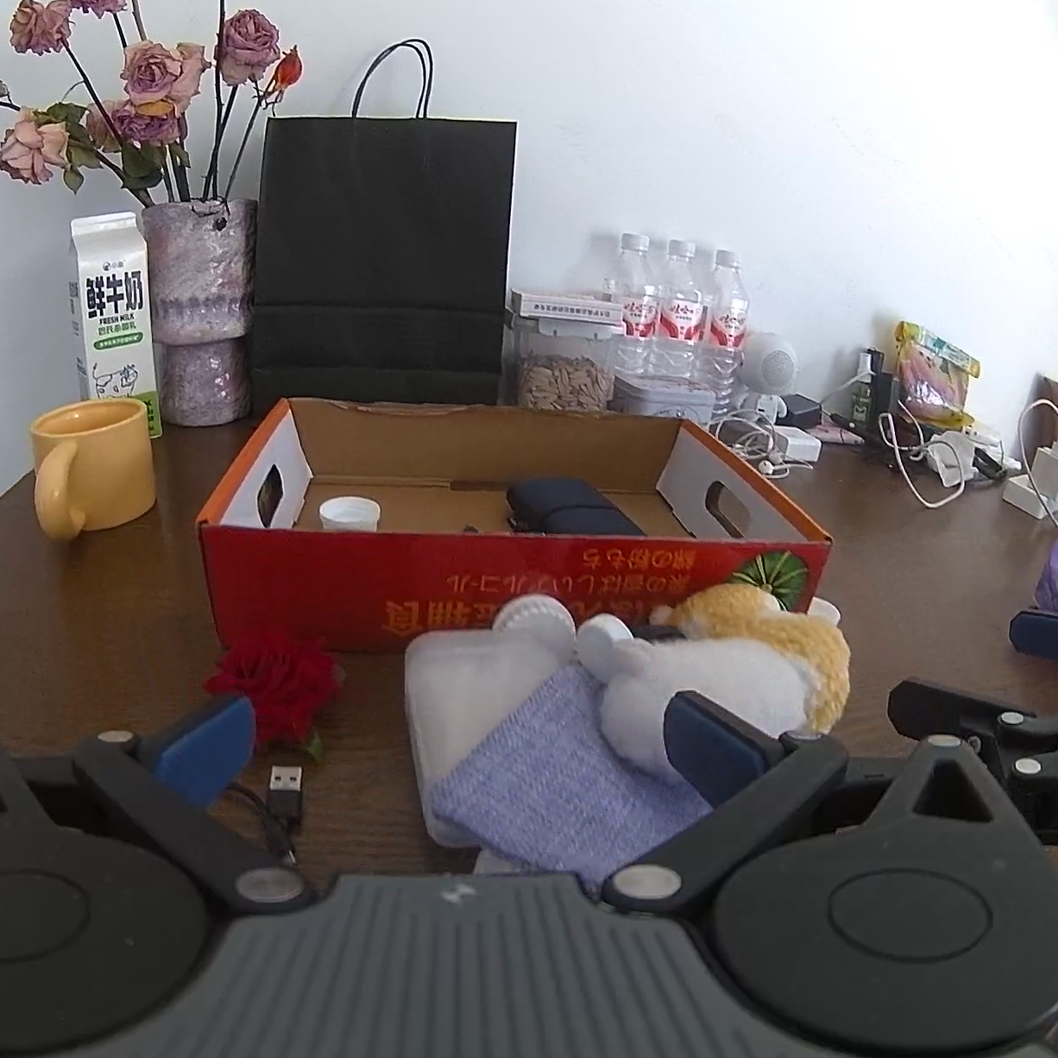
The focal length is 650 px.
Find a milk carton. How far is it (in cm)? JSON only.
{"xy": [113, 316], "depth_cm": 52.5}
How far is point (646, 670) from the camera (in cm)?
22.0
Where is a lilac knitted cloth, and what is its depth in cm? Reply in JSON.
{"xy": [551, 790], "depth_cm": 18.9}
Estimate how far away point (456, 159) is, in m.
0.550
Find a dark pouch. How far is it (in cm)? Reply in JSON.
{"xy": [569, 505], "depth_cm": 42.6}
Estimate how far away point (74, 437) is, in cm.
38.2
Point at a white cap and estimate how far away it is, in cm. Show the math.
Pixel: (349, 512)
Endpoints: (318, 513), (380, 514)
Size in the image = sqrt((380 - 318)^2 + (514 - 513)^2) = 62 px
Real size: about 4.2 cm
Distance = focal length * real size / size in the image = 650 * 4.2 / 62 = 44.0 cm
